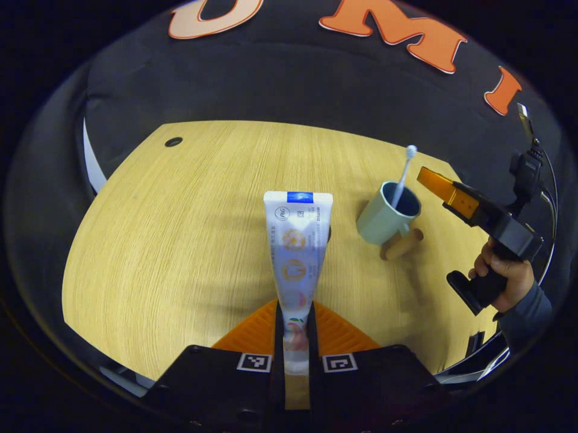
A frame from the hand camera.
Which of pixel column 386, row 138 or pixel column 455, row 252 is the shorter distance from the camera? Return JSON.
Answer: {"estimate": "pixel column 455, row 252"}
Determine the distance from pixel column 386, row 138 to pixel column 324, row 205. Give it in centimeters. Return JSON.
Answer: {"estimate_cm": 59.0}
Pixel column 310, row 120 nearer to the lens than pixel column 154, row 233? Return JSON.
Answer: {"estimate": false}
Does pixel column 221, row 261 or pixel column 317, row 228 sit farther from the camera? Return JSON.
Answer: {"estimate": "pixel column 221, row 261"}
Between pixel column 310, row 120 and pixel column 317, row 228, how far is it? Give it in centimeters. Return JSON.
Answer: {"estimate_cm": 51.4}
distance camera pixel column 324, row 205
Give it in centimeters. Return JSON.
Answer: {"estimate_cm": 9.1}
